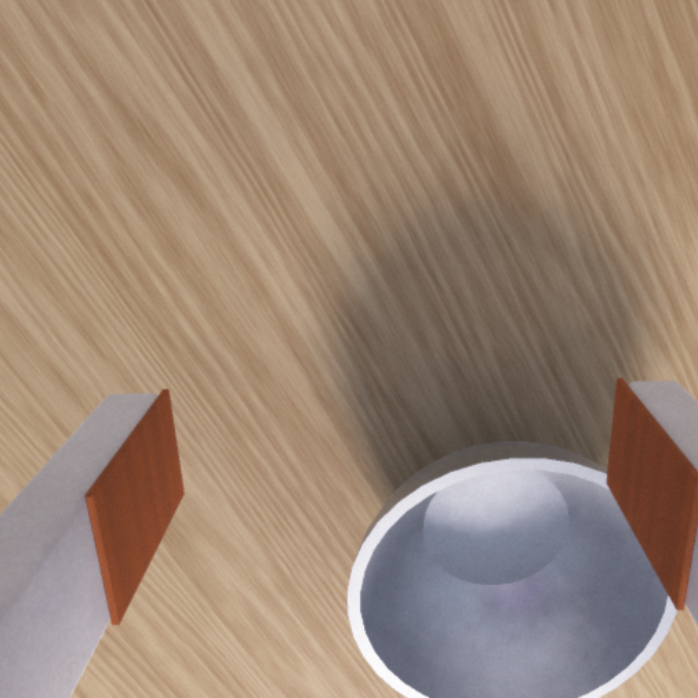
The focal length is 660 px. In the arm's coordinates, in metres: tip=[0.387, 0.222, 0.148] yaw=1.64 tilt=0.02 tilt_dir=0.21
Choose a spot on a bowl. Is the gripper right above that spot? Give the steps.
Bowl: at (505, 580)
Spot straight below the gripper: (391, 326)
Offset right in the image ≈ 0.033 m
Offset up in the image ≈ -0.079 m
Image right, in the arm's axes = (cos(yaw), sin(yaw)) = (cos(1.64), sin(1.64)) = (-0.069, 0.998)
Image up, in the arm's axes = (-sin(yaw), cos(yaw)) = (-0.998, -0.069)
Move = offset right * image right + offset up * image up = 0.033 * (-0.069, 0.998) + (-0.079) * (-0.998, -0.069) = (0.077, 0.038) m
Goal = tip + move = (0.387, 0.222) + (0.077, 0.038) = (0.464, 0.260) m
Length of the move = sqrt(0.077^2 + 0.038^2) = 0.086 m
Lined up (within 0.02 m)? 0.086 >= 0.02, so no
